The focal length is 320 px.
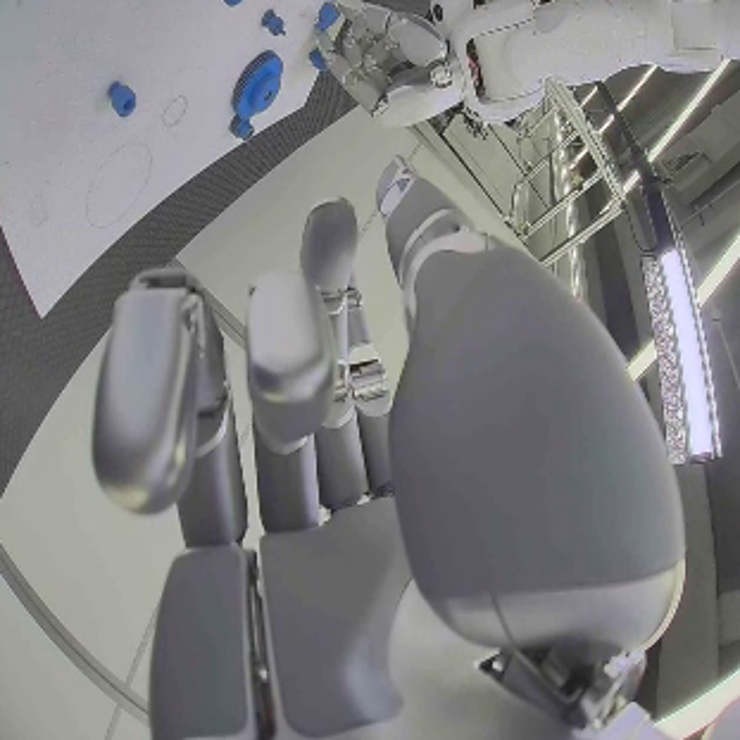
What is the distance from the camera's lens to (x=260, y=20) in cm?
19.7

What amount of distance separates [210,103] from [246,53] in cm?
4.8

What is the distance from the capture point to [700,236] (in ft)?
5.512

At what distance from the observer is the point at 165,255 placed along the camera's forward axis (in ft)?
1.159

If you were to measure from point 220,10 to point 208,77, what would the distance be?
0.172ft

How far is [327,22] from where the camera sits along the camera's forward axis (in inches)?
10.70

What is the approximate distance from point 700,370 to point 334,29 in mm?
742

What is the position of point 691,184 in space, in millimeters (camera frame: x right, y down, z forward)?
(2999, -1301, 1797)

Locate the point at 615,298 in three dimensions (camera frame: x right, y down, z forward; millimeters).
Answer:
(2101, -433, 2217)

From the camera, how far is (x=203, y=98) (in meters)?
0.217

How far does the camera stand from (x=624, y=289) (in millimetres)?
2135

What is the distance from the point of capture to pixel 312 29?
0.269 meters

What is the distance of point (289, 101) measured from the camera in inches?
14.14

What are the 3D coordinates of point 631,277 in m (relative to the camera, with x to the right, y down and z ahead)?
(2.196, -0.562, 2.074)

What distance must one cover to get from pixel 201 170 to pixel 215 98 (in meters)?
0.081

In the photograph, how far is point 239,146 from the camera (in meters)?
0.344

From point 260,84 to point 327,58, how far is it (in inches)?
3.65

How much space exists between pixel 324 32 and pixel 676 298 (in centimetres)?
70.3
